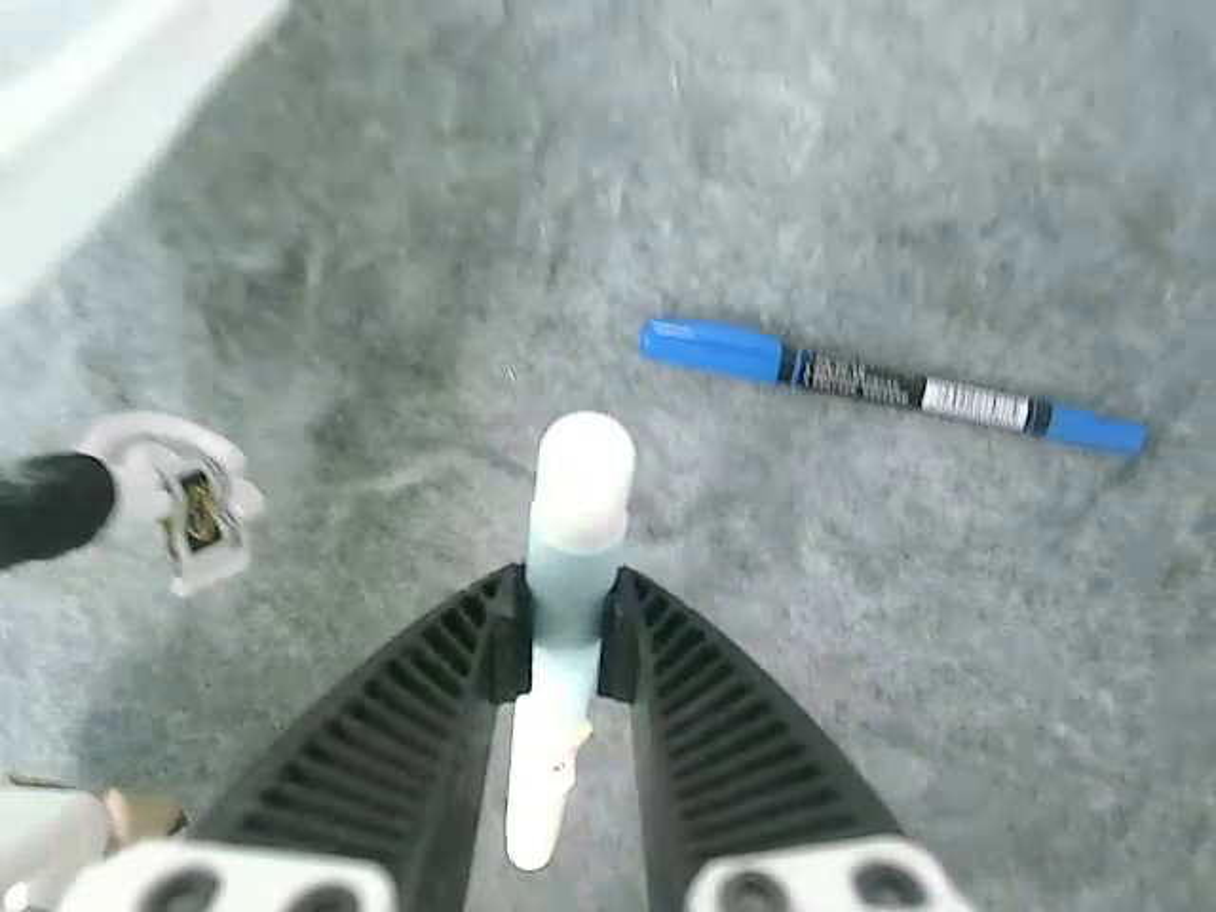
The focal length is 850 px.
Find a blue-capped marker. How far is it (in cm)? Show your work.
Location: (711, 346)
Edge pixels: (641, 332), (1144, 433)
Span in the image = √((1144 - 641)² + (433 - 332)²) = 513 px
Physical span ≈ 14.0 cm
Depth = focal length × physical span / span in the image = 850 × 14.0 / 513 = 23.2 cm
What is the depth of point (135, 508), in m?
0.274
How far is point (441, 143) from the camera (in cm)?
25.2
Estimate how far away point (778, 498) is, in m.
0.251
